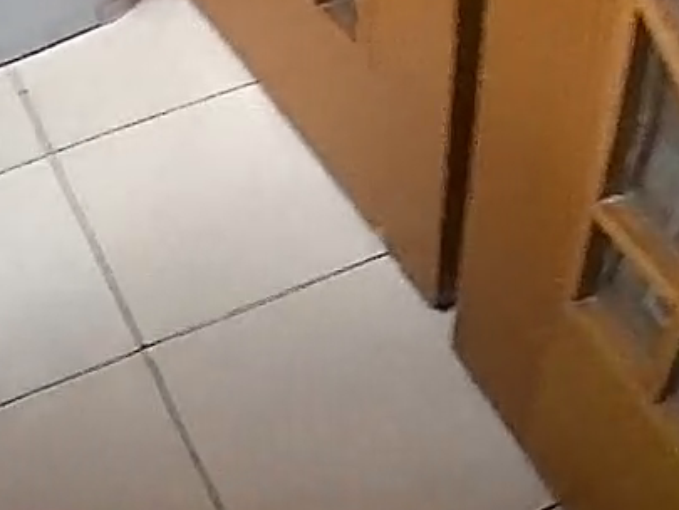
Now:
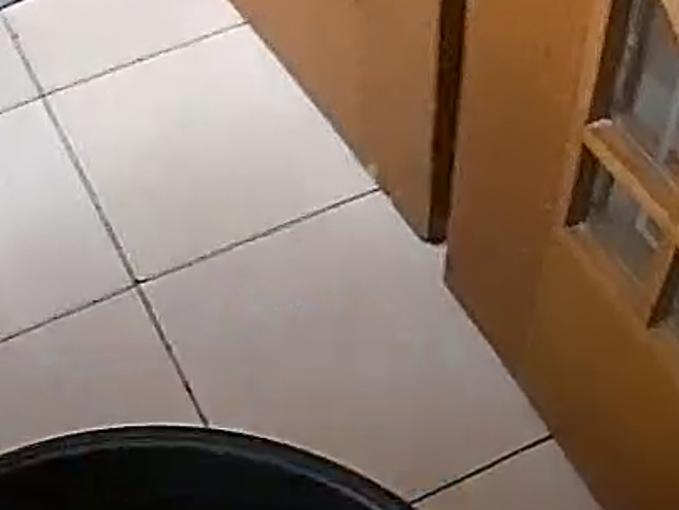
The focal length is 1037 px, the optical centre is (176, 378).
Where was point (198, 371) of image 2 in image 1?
[204, 438]
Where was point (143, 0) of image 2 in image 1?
[151, 57]
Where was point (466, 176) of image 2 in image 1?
[476, 246]
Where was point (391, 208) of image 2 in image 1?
[399, 274]
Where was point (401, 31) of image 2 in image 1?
[412, 98]
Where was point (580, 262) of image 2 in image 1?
[590, 336]
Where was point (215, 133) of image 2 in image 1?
[223, 195]
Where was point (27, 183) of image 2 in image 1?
[34, 242]
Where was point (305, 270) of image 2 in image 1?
[312, 336]
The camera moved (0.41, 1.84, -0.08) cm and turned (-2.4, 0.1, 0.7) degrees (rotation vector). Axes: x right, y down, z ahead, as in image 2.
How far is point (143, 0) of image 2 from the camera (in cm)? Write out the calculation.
Same point in image 1: (151, 57)
Lens distortion: too large to triangulate
Depth: about 114.5 cm
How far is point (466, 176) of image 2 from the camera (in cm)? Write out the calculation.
Same point in image 1: (476, 246)
Lens distortion: too large to triangulate
Depth: about 74.1 cm
